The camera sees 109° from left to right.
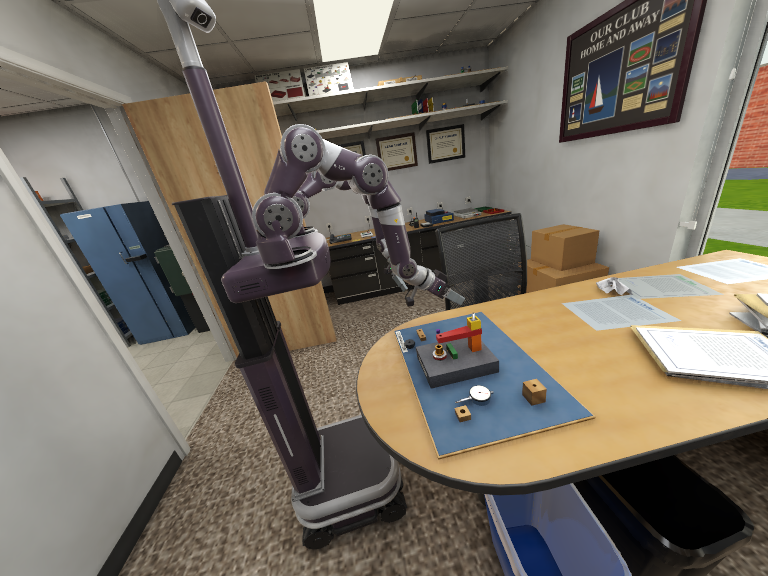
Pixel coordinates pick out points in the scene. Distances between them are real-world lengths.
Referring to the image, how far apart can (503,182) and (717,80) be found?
6.255 ft

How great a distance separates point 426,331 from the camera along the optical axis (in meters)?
1.115

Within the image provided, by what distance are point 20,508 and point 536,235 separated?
305.5cm

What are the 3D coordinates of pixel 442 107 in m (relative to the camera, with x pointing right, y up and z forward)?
(0.640, 1.975, 2.972)

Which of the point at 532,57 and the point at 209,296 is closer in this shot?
the point at 209,296

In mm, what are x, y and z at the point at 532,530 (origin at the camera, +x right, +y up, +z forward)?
(579, -945, 1059)

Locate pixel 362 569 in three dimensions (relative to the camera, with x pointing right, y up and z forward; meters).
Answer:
(-0.082, -1.074, 1.037)

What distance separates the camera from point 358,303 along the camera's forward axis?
3.239m

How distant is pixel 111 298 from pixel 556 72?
4725 mm

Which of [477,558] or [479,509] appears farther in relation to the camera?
[479,509]

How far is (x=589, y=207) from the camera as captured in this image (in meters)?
2.132

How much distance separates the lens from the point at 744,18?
4.040 ft

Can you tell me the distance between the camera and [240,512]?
1.296 metres

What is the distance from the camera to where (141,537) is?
4.149 ft

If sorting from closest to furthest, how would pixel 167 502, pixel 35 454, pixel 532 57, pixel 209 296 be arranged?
1. pixel 35 454
2. pixel 167 502
3. pixel 209 296
4. pixel 532 57

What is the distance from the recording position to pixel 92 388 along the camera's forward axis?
47.23 inches

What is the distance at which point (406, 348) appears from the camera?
40.57 inches

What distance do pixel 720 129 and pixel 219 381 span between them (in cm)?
353.2

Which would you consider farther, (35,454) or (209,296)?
(209,296)

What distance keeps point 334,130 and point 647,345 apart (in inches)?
110.22

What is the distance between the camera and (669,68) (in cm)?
146.1

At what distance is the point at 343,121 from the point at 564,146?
86.28 inches

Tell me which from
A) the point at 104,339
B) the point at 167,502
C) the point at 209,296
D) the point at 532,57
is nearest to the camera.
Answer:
the point at 104,339
